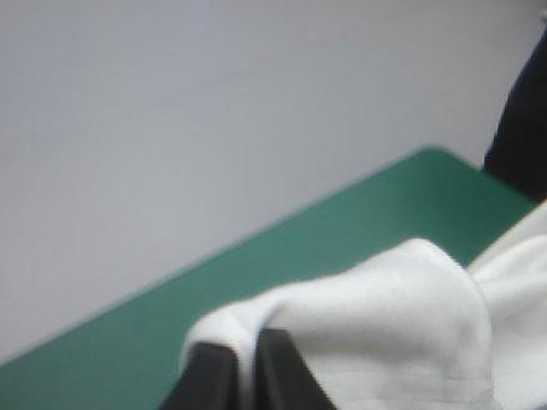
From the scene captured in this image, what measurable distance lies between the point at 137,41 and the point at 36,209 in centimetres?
118.5

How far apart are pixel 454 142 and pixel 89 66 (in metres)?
1.534

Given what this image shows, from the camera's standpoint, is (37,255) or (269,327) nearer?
(269,327)

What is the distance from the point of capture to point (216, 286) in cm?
79.7

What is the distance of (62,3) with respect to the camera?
3.098 m

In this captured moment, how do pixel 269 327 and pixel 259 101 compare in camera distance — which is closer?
pixel 269 327

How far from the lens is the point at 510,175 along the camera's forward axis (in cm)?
117.6

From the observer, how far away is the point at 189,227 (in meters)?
1.863

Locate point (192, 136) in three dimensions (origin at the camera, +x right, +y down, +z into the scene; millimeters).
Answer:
(-297, -254, 2248)

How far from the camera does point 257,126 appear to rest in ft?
7.580

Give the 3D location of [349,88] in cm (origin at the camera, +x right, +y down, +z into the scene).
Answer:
(30.9, -47.7, 254.2)

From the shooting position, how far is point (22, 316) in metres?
1.593

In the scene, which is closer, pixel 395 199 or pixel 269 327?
pixel 269 327

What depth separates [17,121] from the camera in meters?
2.287

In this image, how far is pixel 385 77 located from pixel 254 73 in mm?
550

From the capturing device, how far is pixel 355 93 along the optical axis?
8.254 feet

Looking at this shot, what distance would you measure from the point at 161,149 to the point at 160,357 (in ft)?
5.037
